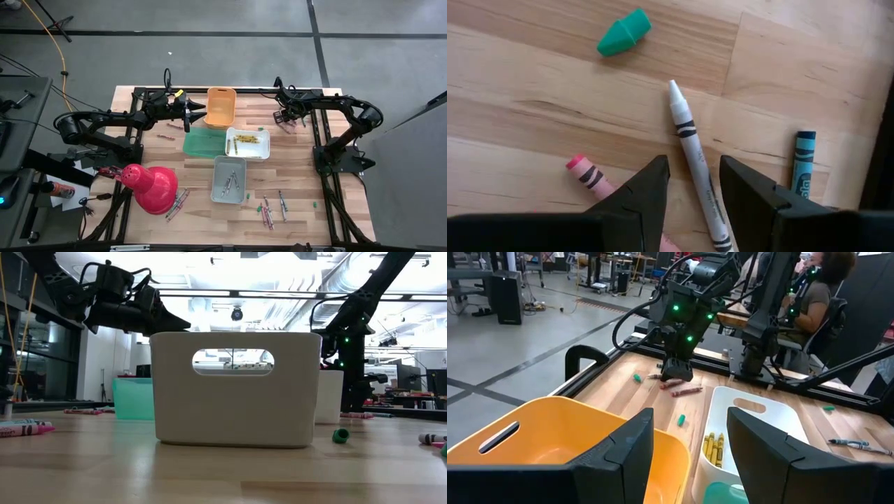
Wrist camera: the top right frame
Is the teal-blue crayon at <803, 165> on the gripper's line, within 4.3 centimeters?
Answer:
Nope
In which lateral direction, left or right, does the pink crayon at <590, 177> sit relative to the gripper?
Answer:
Should be left.
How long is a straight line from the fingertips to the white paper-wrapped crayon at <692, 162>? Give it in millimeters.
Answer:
The fingertips are 7 millimeters from the white paper-wrapped crayon at <692, 162>.
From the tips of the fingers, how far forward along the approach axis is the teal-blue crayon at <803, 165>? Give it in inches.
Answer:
That'd be 0.2 inches.
